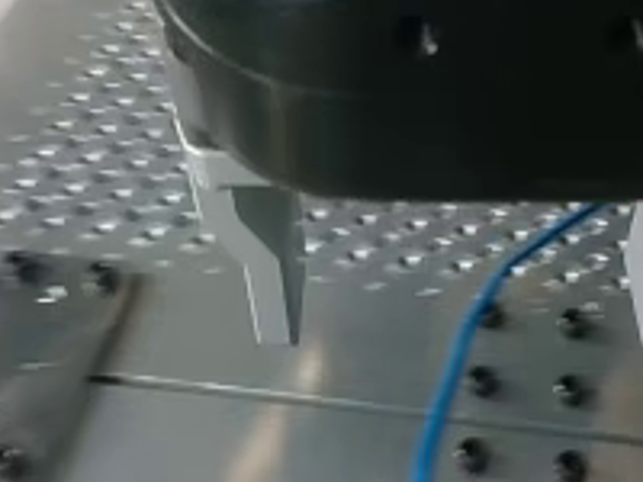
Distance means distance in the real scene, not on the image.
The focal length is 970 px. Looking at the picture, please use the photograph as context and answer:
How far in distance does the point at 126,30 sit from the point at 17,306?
0.189 metres

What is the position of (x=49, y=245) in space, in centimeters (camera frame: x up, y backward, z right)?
(-0.2, -38.1, -10.3)

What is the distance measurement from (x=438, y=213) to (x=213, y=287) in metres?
0.093

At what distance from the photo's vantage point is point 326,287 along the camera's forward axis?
0.358 m

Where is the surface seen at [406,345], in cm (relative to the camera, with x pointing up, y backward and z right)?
(-3.6, -33.6, 2.9)

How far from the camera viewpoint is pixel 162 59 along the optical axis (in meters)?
0.471

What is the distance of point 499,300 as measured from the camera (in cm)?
34.9

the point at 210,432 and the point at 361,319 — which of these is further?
the point at 361,319

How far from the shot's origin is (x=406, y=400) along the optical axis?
31.9 centimetres

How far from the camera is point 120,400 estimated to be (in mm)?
325

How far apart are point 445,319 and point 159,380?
101 millimetres

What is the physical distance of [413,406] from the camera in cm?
31.6

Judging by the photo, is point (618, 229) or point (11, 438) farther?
point (618, 229)

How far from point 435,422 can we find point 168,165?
168 millimetres

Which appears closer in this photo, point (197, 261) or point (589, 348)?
point (589, 348)

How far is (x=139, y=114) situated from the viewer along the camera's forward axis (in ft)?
1.445

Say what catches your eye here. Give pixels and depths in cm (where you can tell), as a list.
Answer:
- blue cable [432,425]
- bolted metal plate [8,377]: 32.8 cm

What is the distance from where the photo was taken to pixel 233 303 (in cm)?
35.4
